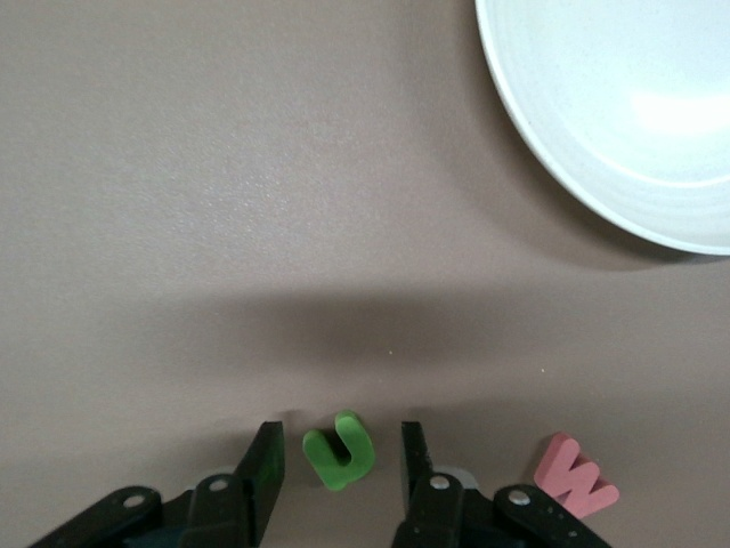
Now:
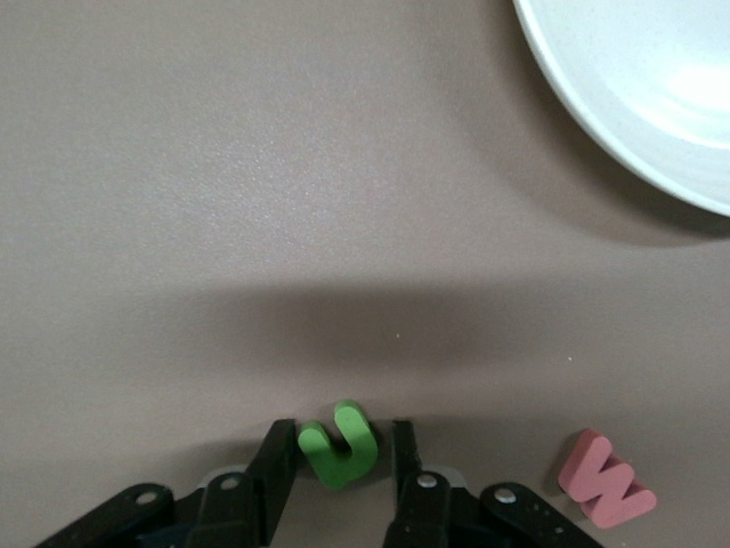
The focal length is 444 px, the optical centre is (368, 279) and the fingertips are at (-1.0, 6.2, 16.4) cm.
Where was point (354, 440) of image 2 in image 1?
[353, 446]
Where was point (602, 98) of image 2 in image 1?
[566, 143]
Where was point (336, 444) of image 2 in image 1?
[336, 449]
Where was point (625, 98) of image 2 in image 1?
[587, 143]
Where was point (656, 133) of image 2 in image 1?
[613, 173]
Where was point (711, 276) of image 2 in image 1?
[664, 297]
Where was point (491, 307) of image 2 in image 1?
[472, 325]
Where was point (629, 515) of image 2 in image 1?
[595, 507]
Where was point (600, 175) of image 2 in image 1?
[566, 209]
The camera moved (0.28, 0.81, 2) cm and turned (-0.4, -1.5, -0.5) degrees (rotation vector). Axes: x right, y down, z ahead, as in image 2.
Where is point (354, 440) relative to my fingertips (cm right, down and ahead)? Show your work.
In image 1: (353, 446)
Lens distortion: small
Without the rotation = (353, 446) rotated by (0.4, 1.5, 0.5) degrees = (363, 442)
Parallax in x = 363 − 354 = 9 px, too small to triangulate
Estimated depth ≈ 15.0 cm
Right of the camera = (x − centre x) × depth ÷ focal length = (354 − 368) × 15.0 ÷ 444 = -0.5 cm
Down from the camera = (y − centre y) × depth ÷ focal length = (440 − 279) × 15.0 ÷ 444 = 5.4 cm
From the fingertips = (right, down, depth) − fingertips = (-0.5, 5.4, 15.0) − (-1.0, 6.2, 16.4) = (0.5, -0.8, -1.4) cm
If I closed now, would that point be between the fingertips? yes
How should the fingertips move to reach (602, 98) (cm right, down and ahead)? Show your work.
In image 1: (566, 143)
Lens distortion: small
Without the rotation = (566, 143) rotated by (0.4, 1.5, 0.5) degrees = (582, 140)
Parallax in y = 140 − 98 = 42 px
Pixels from centre = 140 − 279 = -139 px
Depth = (focal length × move down − pixels from centre × move ahead) ÷ parallax = (444 × 0.81 − (-139) × 2) ÷ 42 = (359.64 − (-278)) ÷ 42 = 637.64 ÷ 42 = 15.2 cm
Right of the camera = (x − centre x) × depth ÷ focal length = (602 − 368) × 15.2 ÷ 444 = 8.0 cm
Down from the camera = (y − centre y) × depth ÷ focal length = (98 − 279) × 15.2 ÷ 444 = -6.2 cm
From the fingertips = (right, down, depth) − fingertips = (8.0, -6.2, 15.2) − (-1.0, 6.2, 16.4) = (9.0, -12.4, -1.2) cm
If I closed now, would that point be between the fingertips? no
